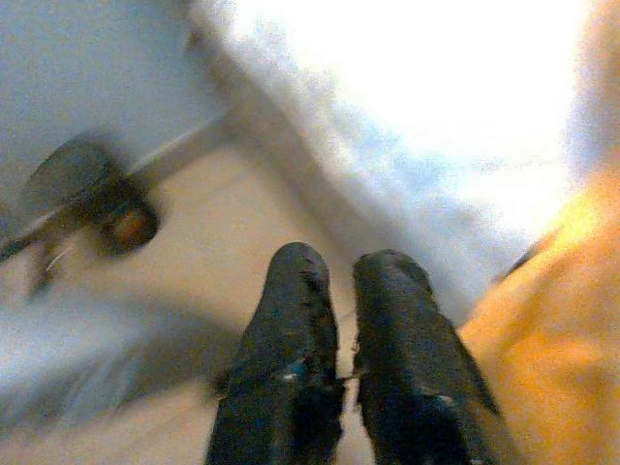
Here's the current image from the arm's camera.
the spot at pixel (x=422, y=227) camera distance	0.305 m
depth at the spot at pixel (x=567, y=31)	0.243 m
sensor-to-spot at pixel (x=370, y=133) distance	0.336 m
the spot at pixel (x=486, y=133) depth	0.252 m
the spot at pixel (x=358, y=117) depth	0.348 m
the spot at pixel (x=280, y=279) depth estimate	0.080 m
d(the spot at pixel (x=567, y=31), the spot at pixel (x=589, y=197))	0.122 m
